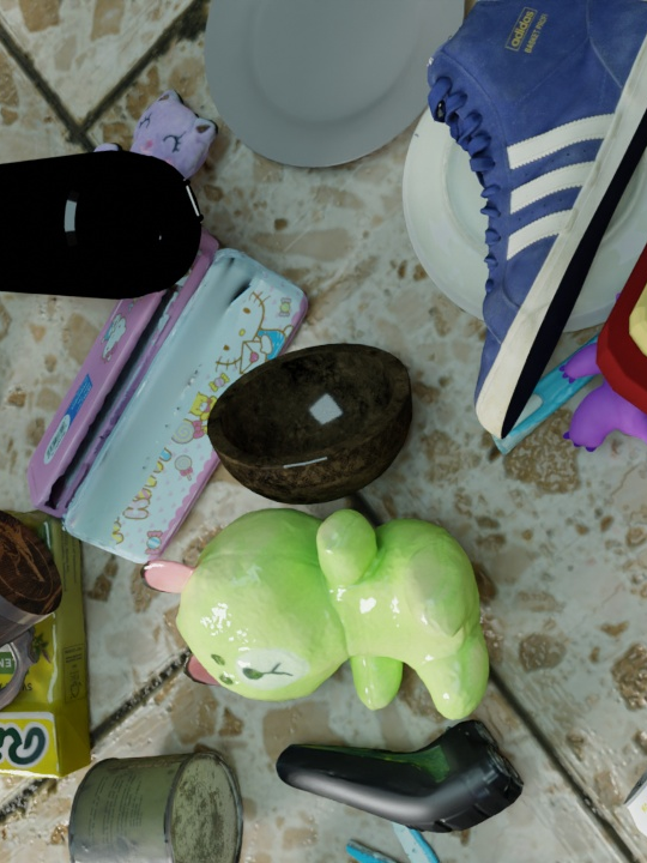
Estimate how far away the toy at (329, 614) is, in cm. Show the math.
Edges: (145, 579), (481, 615)
True size across the view: about 19.7 cm
Apparent size = sqrt((481 - 145)^2 + (615 - 579)^2) = 338 px
Focal length: about 1100 px
Depth = focal length * true size / apparent size = 1100 * 19.7 / 338 = 64.1 cm
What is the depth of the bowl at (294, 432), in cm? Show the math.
Edges: (207, 423), (411, 423)
True size across the view: about 12.1 cm
Apparent size = 411 - 207 = 204 px
Depth = focal length * true size / apparent size = 1100 * 12.1 / 204 = 65.2 cm
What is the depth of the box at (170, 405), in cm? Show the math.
Edges: (270, 269), (100, 550)
True size across the view: about 21.7 cm
Apparent size = sqrt((270 - 100)^2 + (550 - 269)^2) = 328 px
Depth = focal length * true size / apparent size = 1100 * 21.7 / 328 = 72.8 cm
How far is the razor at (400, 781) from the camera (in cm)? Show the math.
Edges: (281, 780), (501, 750)
True size across the view: about 13.2 cm
Apparent size = sqrt((501 - 281)^2 + (780 - 750)^2) = 222 px
Depth = focal length * true size / apparent size = 1100 * 13.2 / 222 = 65.4 cm
